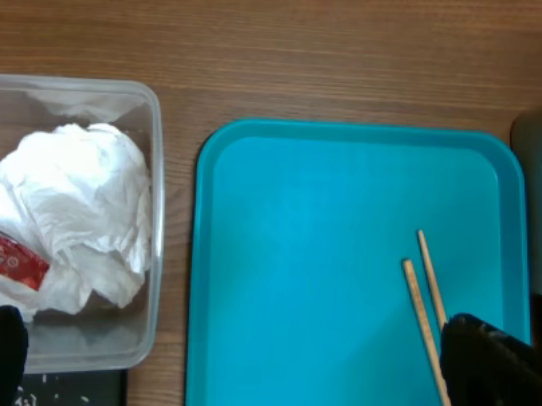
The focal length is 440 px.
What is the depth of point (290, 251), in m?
0.386
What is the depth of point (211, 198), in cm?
38.0
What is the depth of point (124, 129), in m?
0.366
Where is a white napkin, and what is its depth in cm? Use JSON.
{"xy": [71, 190], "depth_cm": 34.7}
